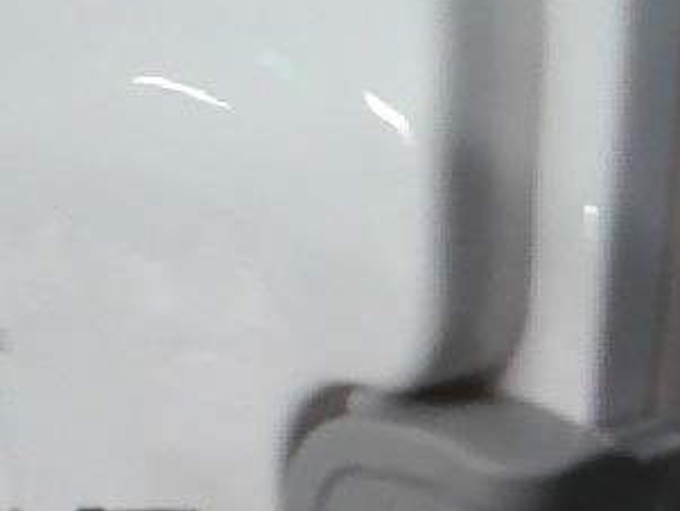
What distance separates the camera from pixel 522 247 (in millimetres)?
82

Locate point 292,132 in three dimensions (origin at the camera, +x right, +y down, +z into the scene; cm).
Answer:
(-0.4, -1.0, 8.8)

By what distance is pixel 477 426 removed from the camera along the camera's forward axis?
81 mm

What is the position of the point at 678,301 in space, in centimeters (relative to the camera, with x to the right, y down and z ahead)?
(2.5, 0.3, 8.2)

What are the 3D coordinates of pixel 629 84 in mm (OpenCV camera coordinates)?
(19, -11, 75)

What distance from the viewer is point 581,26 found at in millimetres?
75

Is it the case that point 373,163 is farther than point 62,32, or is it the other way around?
point 62,32

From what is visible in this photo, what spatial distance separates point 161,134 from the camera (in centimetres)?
10.0

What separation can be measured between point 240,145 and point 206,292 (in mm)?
17

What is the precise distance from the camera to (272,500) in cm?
10.2

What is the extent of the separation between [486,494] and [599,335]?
0.57 inches

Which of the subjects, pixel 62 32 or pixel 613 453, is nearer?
pixel 613 453

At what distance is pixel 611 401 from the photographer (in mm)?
82

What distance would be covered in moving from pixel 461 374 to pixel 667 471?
0.055ft

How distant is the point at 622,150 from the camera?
76 mm

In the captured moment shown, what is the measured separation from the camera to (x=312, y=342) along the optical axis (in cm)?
9.3

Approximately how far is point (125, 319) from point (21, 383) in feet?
0.062

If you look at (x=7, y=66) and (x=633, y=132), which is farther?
(x=7, y=66)

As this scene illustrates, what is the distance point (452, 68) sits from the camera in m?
0.076

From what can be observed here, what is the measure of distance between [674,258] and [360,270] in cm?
2.4
